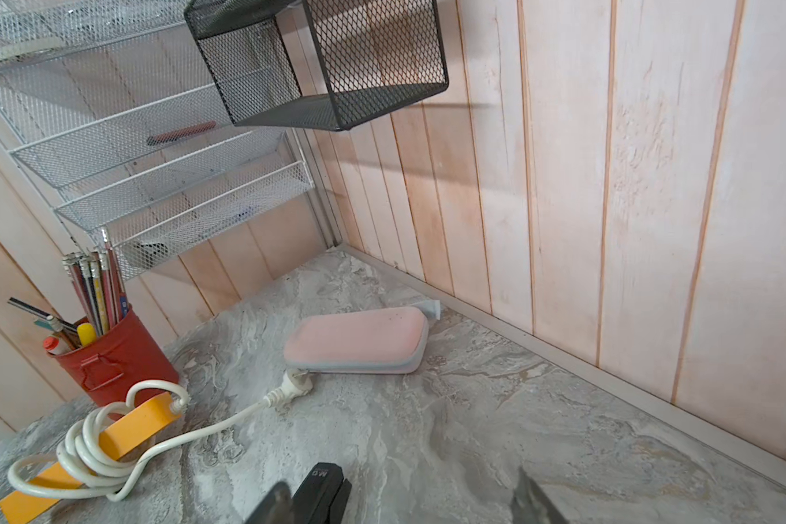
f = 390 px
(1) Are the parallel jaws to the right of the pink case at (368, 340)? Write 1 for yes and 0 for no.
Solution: 1
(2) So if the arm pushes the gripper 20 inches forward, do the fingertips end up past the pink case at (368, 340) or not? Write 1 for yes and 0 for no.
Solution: 1
